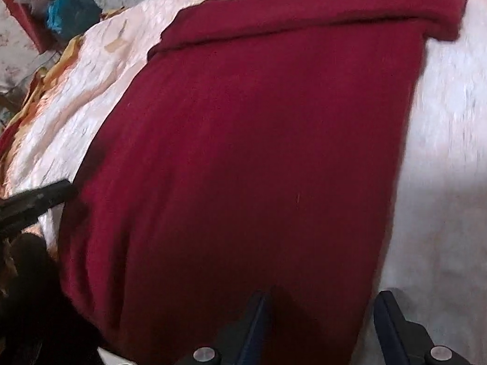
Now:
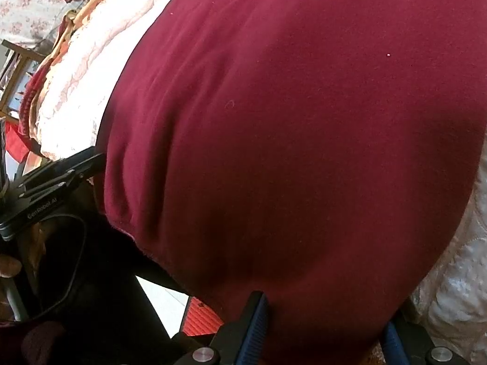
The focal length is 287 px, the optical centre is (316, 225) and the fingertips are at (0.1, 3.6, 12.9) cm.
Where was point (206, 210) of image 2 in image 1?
[161, 313]
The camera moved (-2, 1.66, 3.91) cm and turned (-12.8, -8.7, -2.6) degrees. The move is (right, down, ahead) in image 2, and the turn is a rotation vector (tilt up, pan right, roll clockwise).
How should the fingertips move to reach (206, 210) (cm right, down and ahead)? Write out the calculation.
Same point in image 1: (161, 313)
Lens distortion: too large to triangulate
Depth ≈ 14.7 cm
Right of the camera ≈ -5.9 cm
Down from the camera ≈ -0.8 cm
From the fingertips = (right, down, depth) − fingertips = (-5.9, -0.8, 14.7) − (0.1, 3.6, 12.9) = (-6.0, -4.4, 1.8) cm
If I closed now, would that point be between the fingertips? no
